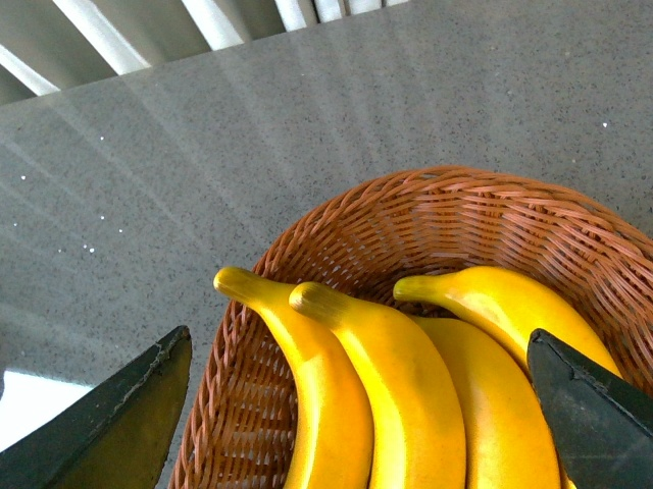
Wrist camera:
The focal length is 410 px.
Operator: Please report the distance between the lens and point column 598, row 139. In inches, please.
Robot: Around 11.3 in.
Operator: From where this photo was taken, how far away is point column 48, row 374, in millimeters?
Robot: I'd say 326 mm.
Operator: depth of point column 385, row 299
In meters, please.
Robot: Roughly 0.260 m.
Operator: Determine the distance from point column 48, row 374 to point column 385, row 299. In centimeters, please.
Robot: Looks like 27.9 cm.
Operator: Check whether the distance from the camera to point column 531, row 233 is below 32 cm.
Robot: yes
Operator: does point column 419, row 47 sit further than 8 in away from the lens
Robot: yes
